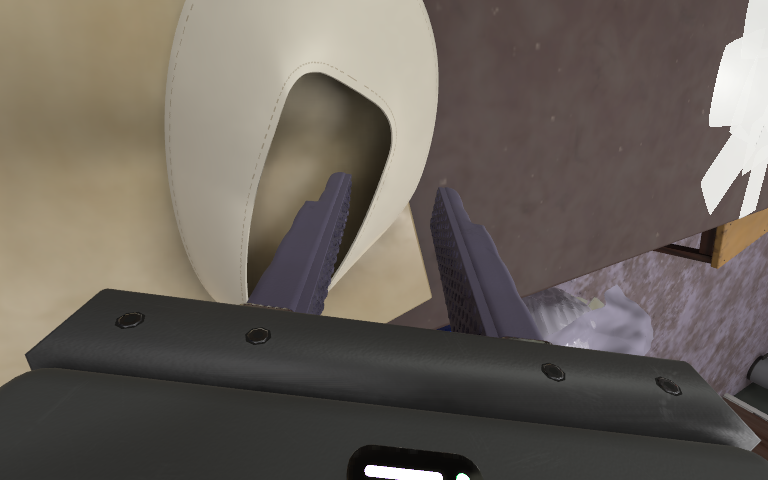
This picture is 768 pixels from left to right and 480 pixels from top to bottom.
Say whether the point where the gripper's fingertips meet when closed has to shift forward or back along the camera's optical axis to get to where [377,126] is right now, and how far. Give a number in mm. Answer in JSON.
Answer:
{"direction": "forward", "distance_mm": 63}

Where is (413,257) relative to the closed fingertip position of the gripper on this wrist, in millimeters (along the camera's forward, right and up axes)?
(116, 21, -37)

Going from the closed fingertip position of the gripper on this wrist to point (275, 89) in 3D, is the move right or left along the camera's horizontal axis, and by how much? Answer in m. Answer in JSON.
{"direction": "left", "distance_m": 0.061}

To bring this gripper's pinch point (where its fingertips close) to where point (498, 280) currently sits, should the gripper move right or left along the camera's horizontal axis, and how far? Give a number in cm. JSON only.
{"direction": "right", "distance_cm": 3.3}

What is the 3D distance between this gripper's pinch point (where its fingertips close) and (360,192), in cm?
7.8

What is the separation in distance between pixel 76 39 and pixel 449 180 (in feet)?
0.850

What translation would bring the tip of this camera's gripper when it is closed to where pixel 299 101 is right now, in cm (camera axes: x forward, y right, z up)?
(3.4, -5.9, 6.8)

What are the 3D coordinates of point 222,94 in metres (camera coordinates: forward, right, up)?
(0.196, -0.085, 0.077)

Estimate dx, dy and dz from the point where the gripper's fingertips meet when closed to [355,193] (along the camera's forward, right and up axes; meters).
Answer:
(0.072, -0.026, 0.013)

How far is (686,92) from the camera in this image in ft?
1.433

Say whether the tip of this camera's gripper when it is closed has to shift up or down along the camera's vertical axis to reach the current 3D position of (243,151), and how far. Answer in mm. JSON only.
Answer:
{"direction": "up", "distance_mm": 25}

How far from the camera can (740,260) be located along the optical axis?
2.439 meters

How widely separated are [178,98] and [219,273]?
0.326ft

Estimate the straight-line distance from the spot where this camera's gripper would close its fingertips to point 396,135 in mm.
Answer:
54

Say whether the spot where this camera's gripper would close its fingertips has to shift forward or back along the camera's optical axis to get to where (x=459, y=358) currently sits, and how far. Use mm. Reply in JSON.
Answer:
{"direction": "back", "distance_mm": 133}

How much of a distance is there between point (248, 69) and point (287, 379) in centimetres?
18.1

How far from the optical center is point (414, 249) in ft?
1.051

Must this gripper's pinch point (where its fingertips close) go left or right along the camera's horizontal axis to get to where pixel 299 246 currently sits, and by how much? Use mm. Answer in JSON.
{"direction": "left", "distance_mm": 33}

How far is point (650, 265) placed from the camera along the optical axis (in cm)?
195.1

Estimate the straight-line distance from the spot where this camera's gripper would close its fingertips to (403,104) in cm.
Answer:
7.5
